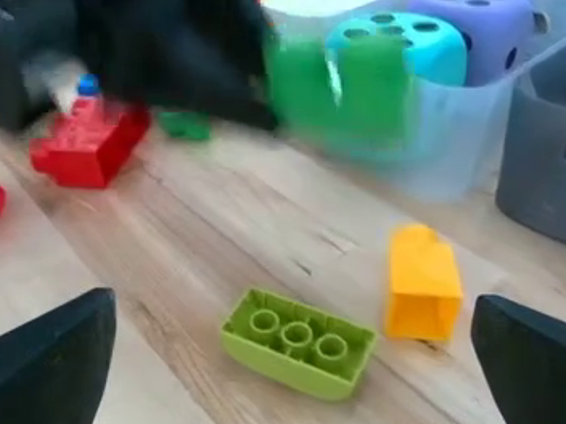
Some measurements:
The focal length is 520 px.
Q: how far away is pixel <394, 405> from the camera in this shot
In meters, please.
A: 0.229 meters
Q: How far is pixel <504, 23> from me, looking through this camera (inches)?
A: 15.0 inches
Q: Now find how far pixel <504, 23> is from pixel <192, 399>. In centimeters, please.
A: 32.8 centimeters
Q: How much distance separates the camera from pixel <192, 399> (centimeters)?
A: 23.0 centimeters
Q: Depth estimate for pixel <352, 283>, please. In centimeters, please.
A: 28.8 centimeters
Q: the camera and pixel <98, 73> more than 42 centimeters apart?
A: No
